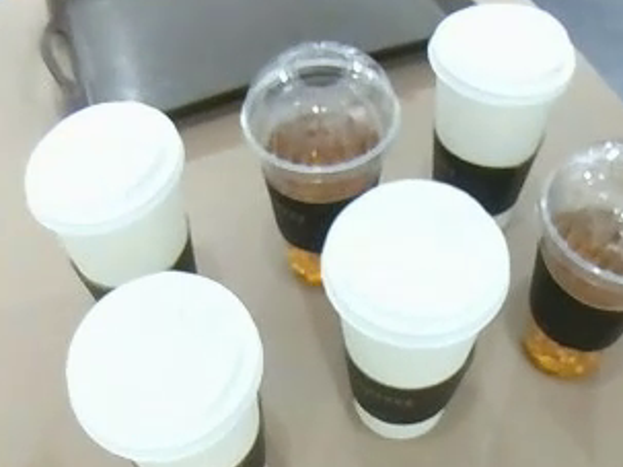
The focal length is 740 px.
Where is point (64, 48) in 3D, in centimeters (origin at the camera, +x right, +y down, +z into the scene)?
(-24.3, -18.4, 69.2)

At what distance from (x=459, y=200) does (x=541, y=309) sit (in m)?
0.118

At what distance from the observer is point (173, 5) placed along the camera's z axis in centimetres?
75.2

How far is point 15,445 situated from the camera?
0.472 metres

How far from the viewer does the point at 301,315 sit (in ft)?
1.709

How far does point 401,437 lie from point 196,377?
0.194 metres

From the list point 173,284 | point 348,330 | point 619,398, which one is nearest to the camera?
point 173,284

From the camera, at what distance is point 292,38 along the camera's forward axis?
2.320 ft

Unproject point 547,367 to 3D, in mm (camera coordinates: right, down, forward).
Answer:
(158, 88, 475)

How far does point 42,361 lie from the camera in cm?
51.0

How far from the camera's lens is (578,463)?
44.1 centimetres

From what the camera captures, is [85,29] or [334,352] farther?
[85,29]

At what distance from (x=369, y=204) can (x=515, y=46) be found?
0.156m

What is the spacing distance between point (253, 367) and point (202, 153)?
0.333 m

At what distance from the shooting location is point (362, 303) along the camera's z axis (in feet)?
1.096

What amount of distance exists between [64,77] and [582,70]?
18.96 inches

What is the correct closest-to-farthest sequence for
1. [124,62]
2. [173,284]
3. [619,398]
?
[173,284]
[619,398]
[124,62]

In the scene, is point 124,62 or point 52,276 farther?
point 124,62

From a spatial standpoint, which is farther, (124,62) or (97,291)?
(124,62)

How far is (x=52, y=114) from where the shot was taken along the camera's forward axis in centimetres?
66.4

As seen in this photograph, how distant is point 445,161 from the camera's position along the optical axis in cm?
50.1

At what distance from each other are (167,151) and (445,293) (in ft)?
0.451

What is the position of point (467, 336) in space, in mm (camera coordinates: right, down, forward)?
(71, 47, 333)
